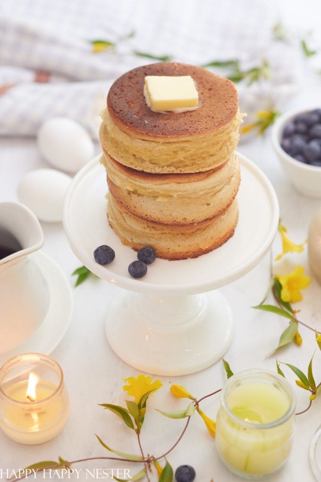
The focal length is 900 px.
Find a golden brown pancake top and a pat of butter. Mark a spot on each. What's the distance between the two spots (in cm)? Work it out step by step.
Golden brown pancake top: at (171, 122), depth ≈ 62.1 cm
Pat of butter: at (170, 92), depth ≈ 62.9 cm
Offset in the image plane ≈ 2.2 cm
Depth offset = 62.9 - 62.1 = 0.8 cm
Total distance = sqrt(offset in the image plane^2 + depth offset^2) = sqrt(2.2^2 + 0.8^2) = 2.3 cm
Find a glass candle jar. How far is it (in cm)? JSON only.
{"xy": [255, 423], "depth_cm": 63.1}
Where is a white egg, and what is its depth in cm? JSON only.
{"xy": [65, 144], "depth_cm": 88.8}
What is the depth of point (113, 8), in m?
1.06
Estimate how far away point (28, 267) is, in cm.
70.2
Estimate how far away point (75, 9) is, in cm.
105.6
